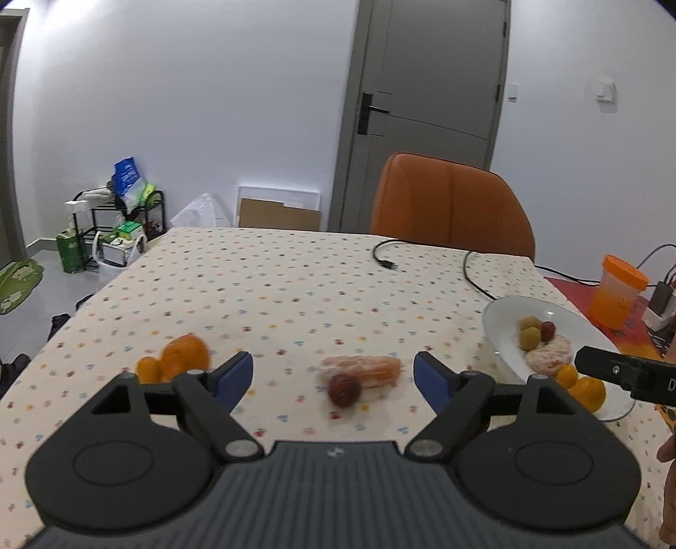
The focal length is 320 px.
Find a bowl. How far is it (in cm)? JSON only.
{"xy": [501, 319], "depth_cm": 31.8}
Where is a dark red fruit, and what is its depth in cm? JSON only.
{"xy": [343, 390], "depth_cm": 22.1}
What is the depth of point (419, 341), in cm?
30.8
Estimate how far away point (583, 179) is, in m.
0.878
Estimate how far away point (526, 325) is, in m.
0.319
